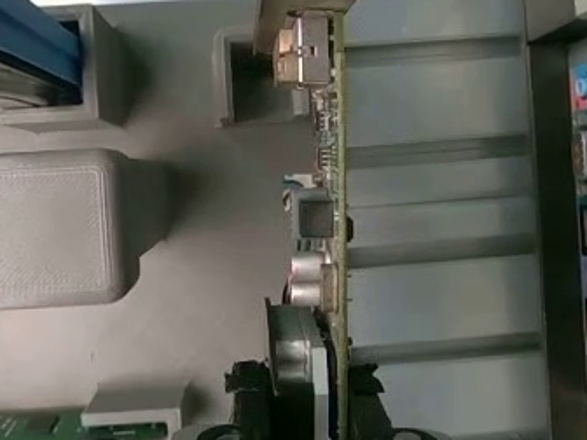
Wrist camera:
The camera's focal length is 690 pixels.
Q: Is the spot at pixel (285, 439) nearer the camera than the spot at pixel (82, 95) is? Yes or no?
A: Yes.
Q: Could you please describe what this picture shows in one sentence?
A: A black gripper at the bottom of the view holds a green circuit board seen edge-on, above a grey work area with grey holders on the left and a ridged grey surface on the right.
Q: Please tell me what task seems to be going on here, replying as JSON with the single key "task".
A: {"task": "handling a circuit board with a gripper"}
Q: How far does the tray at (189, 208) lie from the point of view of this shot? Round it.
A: 0.27m.
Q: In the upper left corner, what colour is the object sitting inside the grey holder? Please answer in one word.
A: Blue
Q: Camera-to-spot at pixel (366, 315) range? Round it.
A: 0.28m.
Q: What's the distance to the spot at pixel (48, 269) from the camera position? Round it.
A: 0.13m.
